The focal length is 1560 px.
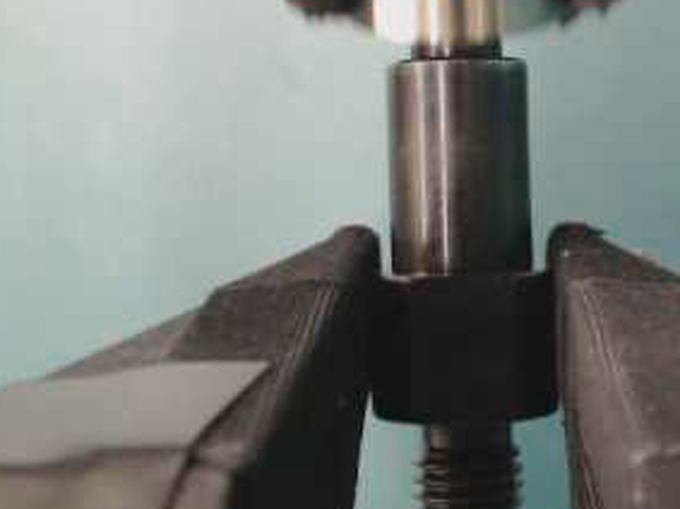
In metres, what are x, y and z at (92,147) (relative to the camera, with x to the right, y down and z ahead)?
(-0.041, -0.018, 0.263)

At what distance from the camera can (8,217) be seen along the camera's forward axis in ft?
0.859

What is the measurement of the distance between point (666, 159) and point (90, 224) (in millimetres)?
93

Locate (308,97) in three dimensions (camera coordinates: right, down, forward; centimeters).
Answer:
(-0.5, -2.6, 25.6)

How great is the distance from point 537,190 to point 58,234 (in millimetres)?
78

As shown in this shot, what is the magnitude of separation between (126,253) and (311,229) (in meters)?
0.030

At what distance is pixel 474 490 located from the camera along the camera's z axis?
0.158m

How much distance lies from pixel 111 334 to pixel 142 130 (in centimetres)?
3.5

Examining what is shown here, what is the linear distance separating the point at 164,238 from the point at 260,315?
5.28 inches

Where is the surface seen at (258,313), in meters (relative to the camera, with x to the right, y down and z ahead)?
(-0.006, 0.005, 0.121)

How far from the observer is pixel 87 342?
25.1 centimetres

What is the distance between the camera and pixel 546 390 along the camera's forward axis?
156mm

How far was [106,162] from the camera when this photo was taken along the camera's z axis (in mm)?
261

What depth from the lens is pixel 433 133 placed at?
0.513ft

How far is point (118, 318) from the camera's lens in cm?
25.1

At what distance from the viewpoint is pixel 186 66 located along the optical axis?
264 millimetres

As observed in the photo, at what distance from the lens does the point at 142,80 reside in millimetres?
265

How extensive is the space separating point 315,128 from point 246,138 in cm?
1.2
